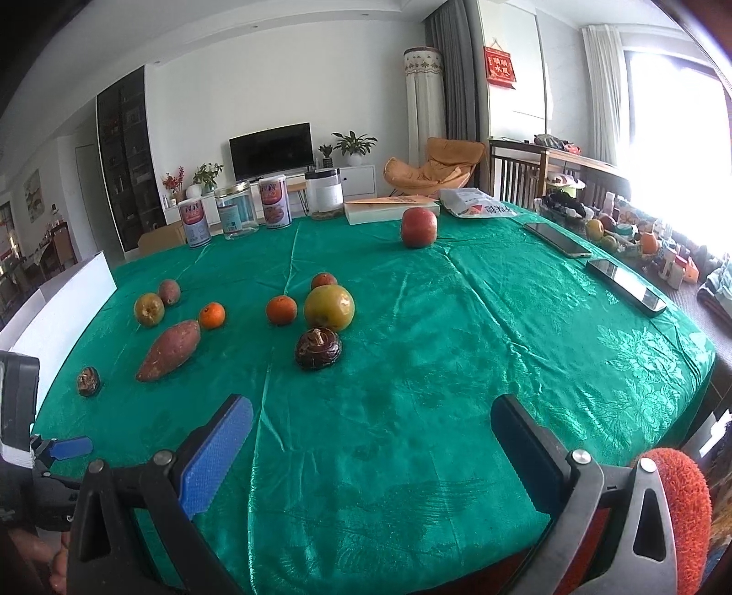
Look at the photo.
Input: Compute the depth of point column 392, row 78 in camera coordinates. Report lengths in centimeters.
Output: approximately 216.7cm
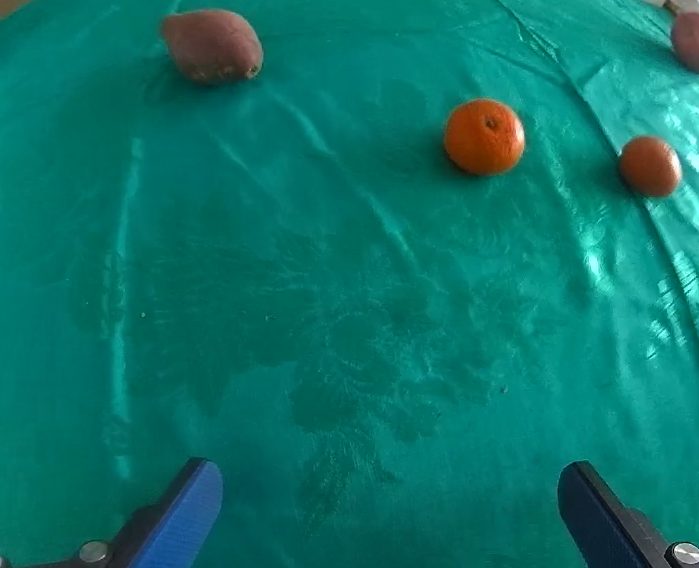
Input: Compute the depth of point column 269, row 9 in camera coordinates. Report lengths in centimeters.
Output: approximately 22.8cm
